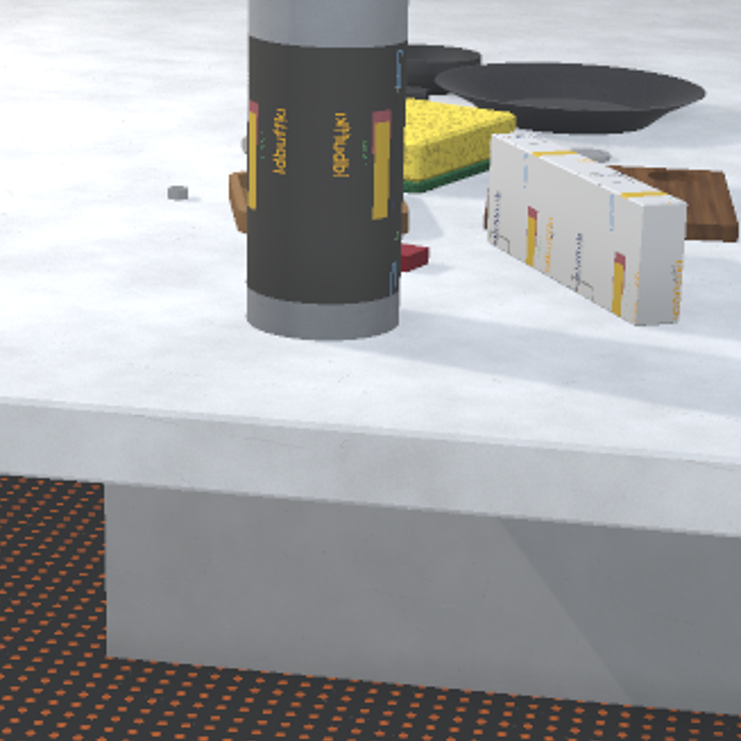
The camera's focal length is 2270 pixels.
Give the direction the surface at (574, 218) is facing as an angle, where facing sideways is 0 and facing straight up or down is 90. Approximately 0°.
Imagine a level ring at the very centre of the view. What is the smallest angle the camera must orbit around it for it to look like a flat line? Approximately 17°.
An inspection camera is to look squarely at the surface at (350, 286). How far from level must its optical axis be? Approximately 0°.
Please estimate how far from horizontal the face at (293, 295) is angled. Approximately 89°.
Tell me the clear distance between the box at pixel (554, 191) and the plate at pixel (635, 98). Approximately 9.3 inches.
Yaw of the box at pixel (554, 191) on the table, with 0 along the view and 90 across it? Approximately 22°.
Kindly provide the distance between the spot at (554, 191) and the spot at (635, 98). Approximately 16.9 inches.
